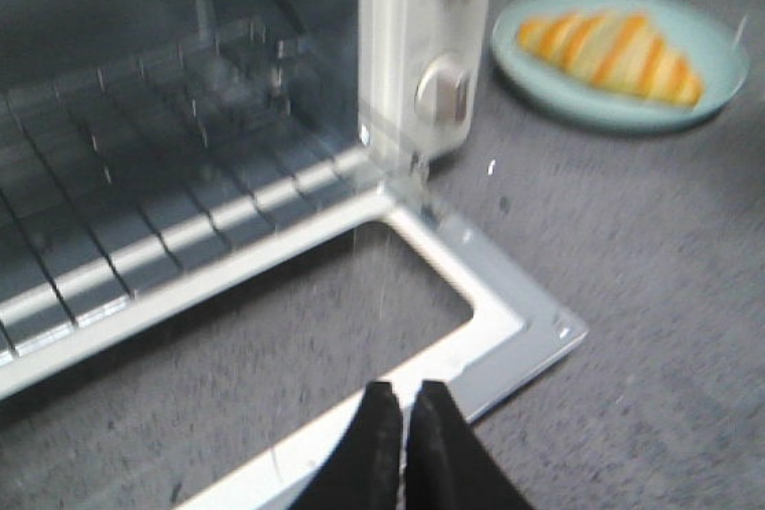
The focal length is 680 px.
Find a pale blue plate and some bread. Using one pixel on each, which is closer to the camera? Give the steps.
Pale blue plate: at (712, 46), depth ≈ 58.1 cm
Bread: at (614, 51), depth ≈ 52.3 cm
Compare the depths: 52.3 < 58.1
Answer: bread
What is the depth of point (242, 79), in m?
0.479
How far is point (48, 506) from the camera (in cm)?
29.0
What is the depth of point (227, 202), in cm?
36.8
